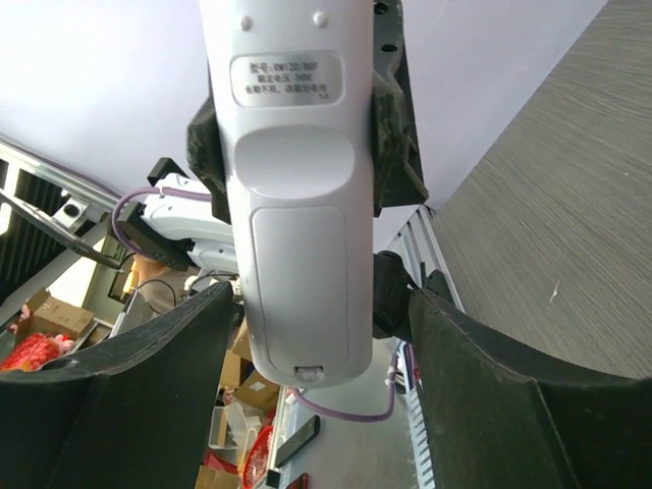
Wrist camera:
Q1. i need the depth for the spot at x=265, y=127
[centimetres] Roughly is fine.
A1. 11 cm

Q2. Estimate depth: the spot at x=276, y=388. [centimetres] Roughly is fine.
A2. 295 cm

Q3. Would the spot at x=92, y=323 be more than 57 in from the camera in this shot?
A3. Yes

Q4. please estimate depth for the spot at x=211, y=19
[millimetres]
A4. 99 mm

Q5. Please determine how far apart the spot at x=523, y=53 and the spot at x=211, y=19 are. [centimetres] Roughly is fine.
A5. 65 cm

